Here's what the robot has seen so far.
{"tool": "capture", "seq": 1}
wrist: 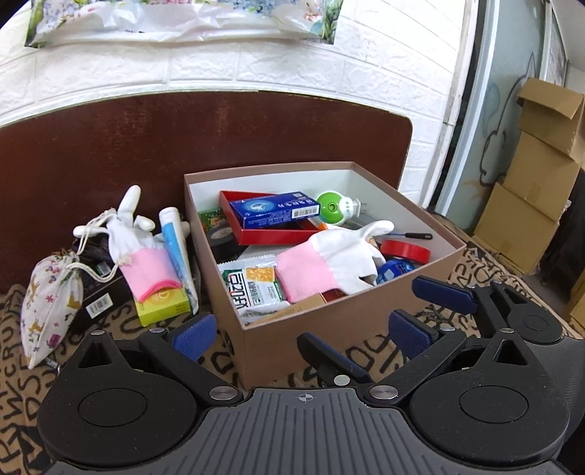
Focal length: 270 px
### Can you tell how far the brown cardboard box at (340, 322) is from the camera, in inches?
I'd estimate 9.6 inches.

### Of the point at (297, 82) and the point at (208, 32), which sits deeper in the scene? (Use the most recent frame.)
Probably the point at (297, 82).

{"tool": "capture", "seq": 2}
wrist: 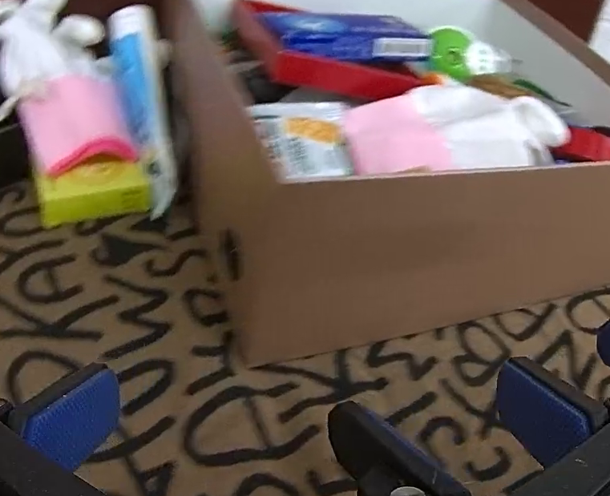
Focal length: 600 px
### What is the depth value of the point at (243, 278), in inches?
Roughly 10.9 inches from the viewpoint.

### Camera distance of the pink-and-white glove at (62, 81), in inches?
Roughly 13.2 inches.

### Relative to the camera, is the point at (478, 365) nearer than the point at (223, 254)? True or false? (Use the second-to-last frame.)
true

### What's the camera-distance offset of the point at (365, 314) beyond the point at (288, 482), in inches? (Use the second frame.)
It's 1.9 inches farther away.

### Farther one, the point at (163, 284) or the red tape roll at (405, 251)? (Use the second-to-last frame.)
The red tape roll at (405, 251) lies farther out.

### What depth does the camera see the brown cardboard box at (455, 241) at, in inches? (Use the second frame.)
Maybe 10.9 inches.

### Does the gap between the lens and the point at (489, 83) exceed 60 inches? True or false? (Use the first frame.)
false

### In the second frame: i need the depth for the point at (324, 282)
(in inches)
Somewhere near 10.4 inches.

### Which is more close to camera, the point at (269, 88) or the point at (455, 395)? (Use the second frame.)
I'd say the point at (455, 395).

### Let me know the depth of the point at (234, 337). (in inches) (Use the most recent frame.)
About 11.9 inches from the camera.

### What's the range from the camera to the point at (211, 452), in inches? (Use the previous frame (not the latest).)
Depth: 1.6 inches.

